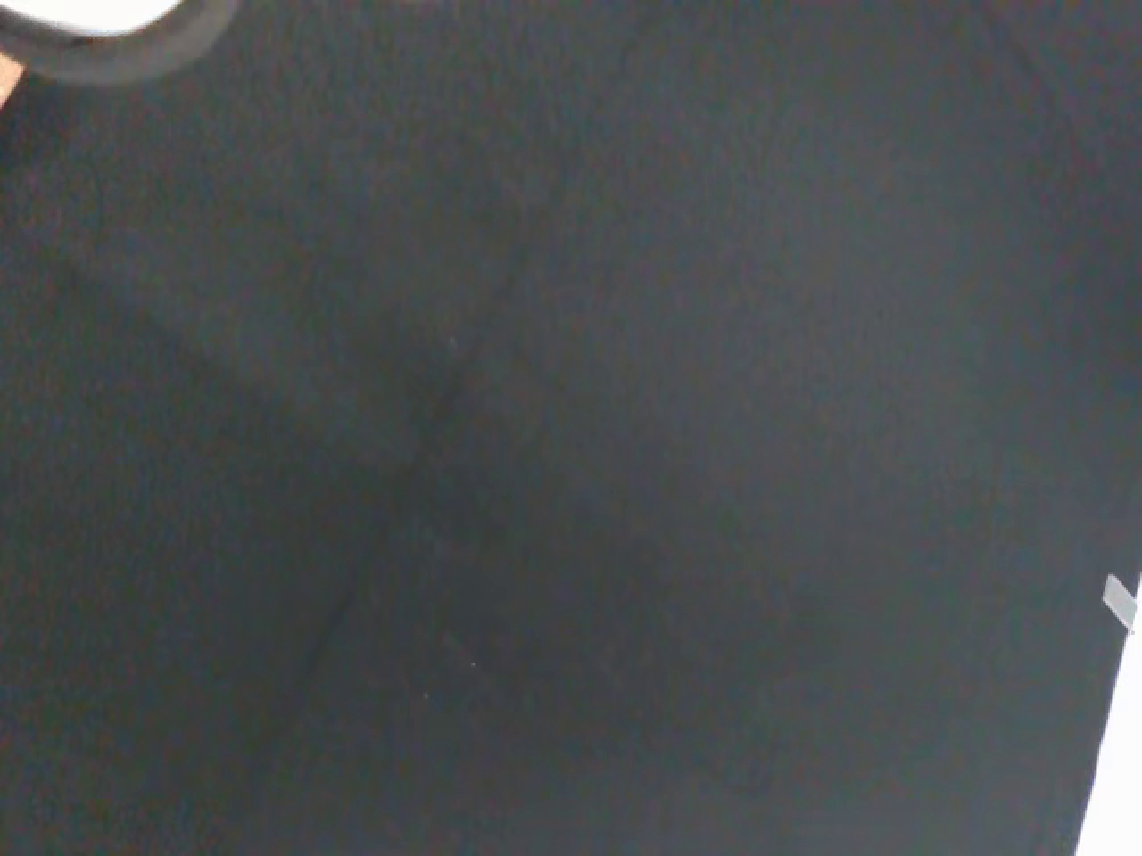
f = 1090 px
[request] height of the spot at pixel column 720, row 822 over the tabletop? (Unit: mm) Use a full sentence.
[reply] The spot at pixel column 720, row 822 is 0 millimeters above the tabletop.
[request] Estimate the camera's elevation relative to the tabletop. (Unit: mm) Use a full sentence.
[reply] The lens's height over the tabletop is 322 millimeters.
